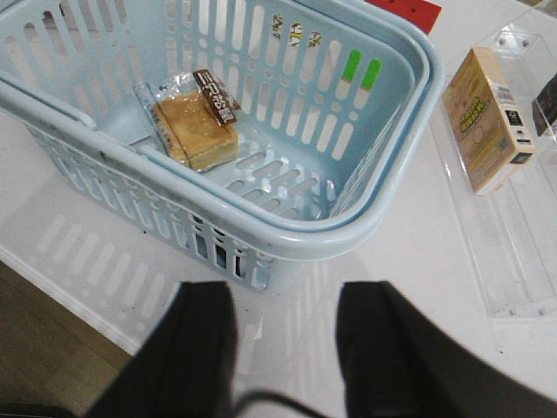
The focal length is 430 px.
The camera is 39.0 cm above the table.
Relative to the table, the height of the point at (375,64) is 14.7 cm.
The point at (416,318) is 30.1 cm above the table.
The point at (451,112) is 1.8 cm above the table.
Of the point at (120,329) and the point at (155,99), the point at (120,329) is lower.
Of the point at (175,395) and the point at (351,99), the point at (351,99) is lower.
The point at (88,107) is 5.1 cm above the table.
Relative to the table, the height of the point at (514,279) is 0.0 cm.
